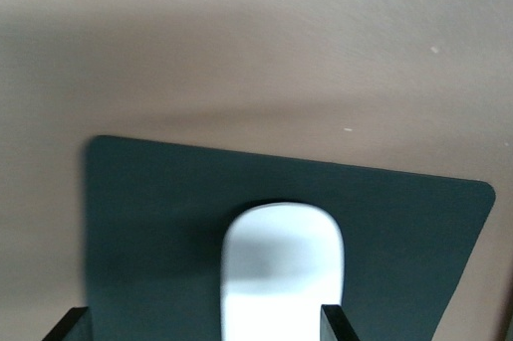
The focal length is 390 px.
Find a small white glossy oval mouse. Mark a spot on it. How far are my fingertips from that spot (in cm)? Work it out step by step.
Where the fingertips would meet: pixel (208, 313), depth ≈ 16.4 cm
Small white glossy oval mouse: pixel (281, 289), depth ≈ 19.3 cm
Ahead = object depth - fingertip depth = 19.3 - 16.4 = 2.9 cm
Right of the fingertips ≈ 3.5 cm
Down from the fingertips ≈ -0.1 cm
Distance = √(ahead² + right² + down²) = √(2.9² + 3.5² + (-0.1)²) = 4.5 cm
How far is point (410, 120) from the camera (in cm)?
18.2
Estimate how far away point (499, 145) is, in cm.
18.9
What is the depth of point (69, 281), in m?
0.21
